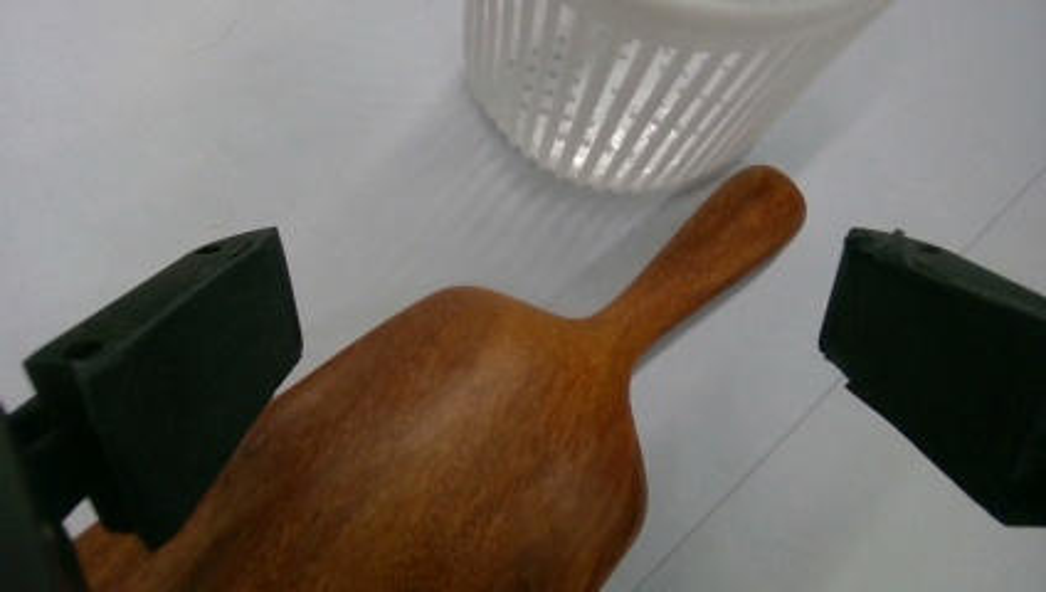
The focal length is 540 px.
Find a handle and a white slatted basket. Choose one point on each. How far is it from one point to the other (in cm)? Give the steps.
Handle: pixel (746, 223), depth ≈ 16.7 cm
White slatted basket: pixel (632, 90), depth ≈ 12.4 cm
Difference in the image plane ≈ 5.1 cm
Depth difference = 16.7 - 12.4 = 4.3 cm
Total distance = sqrt(difference in the image plane^2 + depth difference^2) = sqrt(5.1^2 + 4.3^2) = 6.7 cm
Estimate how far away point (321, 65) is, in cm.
18.6
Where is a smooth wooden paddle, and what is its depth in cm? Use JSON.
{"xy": [432, 472], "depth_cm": 11.3}
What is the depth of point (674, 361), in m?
0.175
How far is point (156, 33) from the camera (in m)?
0.180
